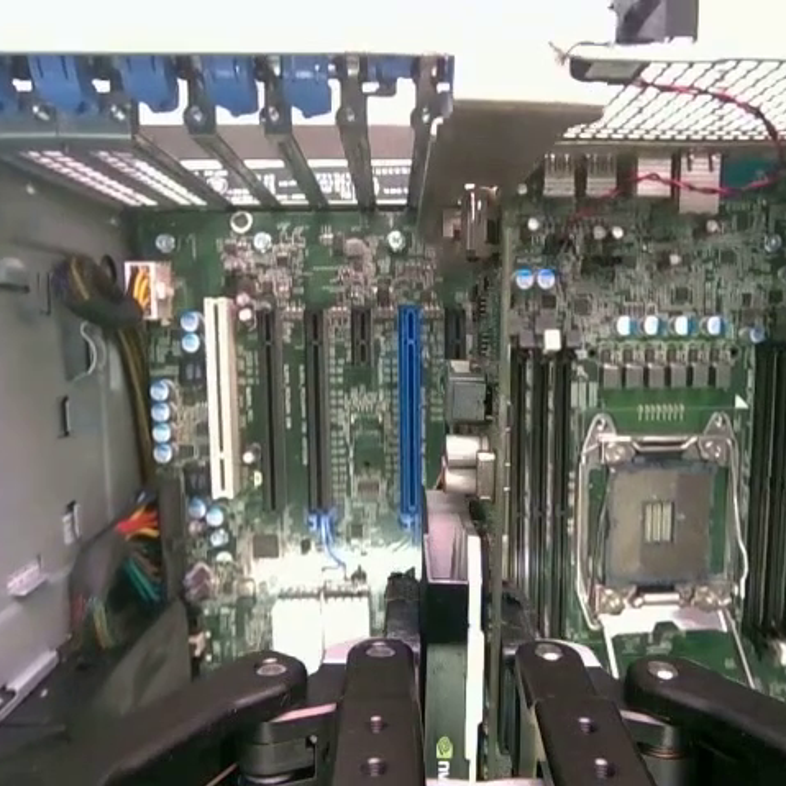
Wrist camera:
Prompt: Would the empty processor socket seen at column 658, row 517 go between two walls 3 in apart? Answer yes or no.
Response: yes

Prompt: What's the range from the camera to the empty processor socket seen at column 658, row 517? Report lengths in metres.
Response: 0.302 m

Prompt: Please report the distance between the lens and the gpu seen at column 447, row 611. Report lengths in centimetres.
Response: 12.4 cm

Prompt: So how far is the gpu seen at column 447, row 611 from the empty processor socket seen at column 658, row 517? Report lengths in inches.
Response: 8.2 in

